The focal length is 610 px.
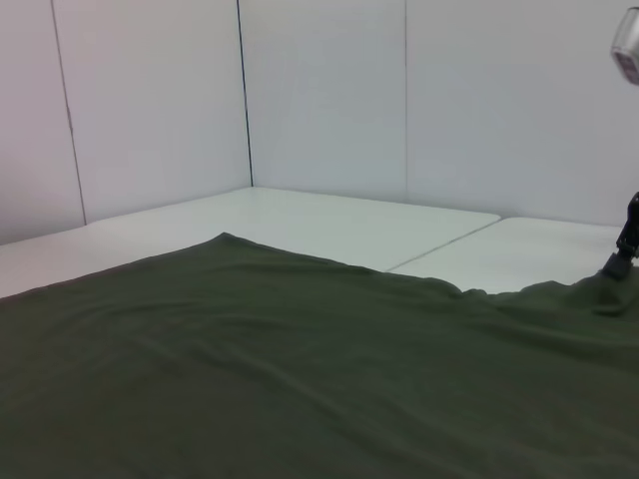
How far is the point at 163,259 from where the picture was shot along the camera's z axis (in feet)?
2.613

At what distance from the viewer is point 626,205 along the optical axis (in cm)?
86.4

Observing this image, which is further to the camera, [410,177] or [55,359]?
[410,177]

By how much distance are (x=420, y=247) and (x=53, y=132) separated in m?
0.612

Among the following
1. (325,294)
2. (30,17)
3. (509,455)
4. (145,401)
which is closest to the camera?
(509,455)

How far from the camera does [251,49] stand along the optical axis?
47.93 inches

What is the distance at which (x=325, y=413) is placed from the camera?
1.380 feet

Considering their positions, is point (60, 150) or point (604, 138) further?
point (60, 150)

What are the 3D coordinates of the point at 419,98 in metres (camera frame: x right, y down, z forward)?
(0.181, -0.244, 1.025)

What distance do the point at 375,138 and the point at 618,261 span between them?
1.782 feet

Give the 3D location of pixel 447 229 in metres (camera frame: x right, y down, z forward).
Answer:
(0.201, -0.021, 0.904)

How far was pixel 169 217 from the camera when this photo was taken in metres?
1.058

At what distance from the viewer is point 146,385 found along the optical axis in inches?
18.59

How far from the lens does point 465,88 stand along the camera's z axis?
3.188 ft

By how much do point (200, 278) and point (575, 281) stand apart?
1.374 ft

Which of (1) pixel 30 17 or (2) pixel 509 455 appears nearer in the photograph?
(2) pixel 509 455

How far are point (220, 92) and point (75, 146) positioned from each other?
1.047 feet

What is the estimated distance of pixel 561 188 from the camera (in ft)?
3.005

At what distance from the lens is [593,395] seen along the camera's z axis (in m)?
0.430

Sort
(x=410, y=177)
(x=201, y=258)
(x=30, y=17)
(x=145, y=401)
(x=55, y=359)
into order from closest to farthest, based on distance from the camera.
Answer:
(x=145, y=401)
(x=55, y=359)
(x=201, y=258)
(x=30, y=17)
(x=410, y=177)

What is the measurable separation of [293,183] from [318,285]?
599 millimetres

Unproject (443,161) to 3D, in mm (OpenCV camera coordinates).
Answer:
(222, -139, 1027)

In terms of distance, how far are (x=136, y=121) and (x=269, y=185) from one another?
313 mm
